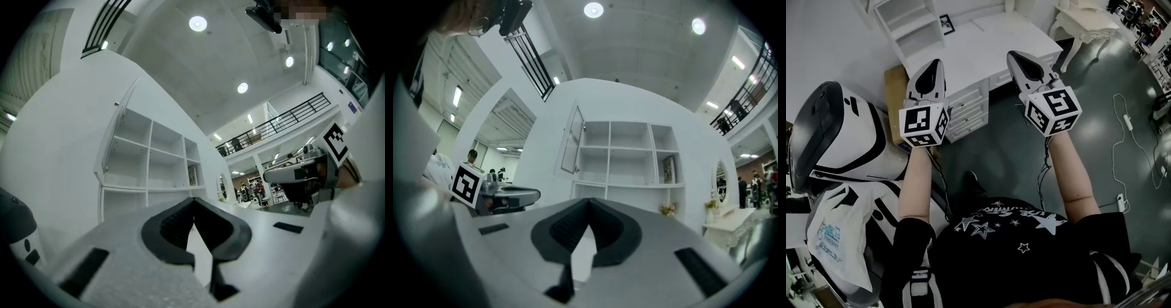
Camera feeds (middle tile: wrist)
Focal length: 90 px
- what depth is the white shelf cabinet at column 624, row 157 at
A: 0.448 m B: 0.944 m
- B
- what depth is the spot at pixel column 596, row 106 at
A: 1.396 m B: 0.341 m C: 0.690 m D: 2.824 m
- A
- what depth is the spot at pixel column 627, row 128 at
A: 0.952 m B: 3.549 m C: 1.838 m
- A
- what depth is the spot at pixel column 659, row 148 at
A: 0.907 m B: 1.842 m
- A
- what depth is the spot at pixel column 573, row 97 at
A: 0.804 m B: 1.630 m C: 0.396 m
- B
